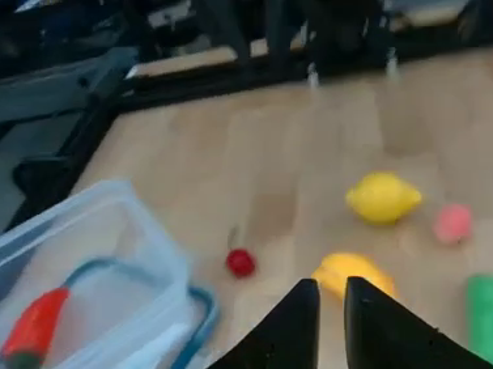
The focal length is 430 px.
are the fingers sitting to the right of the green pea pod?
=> No
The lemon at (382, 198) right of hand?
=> Yes
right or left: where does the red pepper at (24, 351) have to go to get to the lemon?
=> Right
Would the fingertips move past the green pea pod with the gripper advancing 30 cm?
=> Yes
